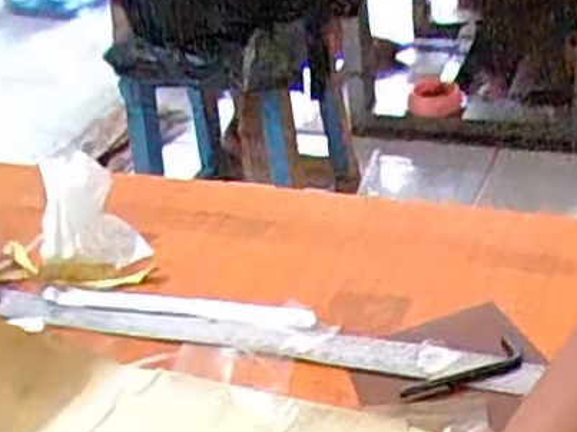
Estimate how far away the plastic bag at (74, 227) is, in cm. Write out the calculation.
Endpoints: (0, 268), (153, 268)
True size ≈ 10.0 cm
Apparent size = 153 - 0 = 153 px
Focal length ≈ 920 px
Depth = focal length × true size / apparent size = 920 × 10.0 / 153 = 60.1 cm
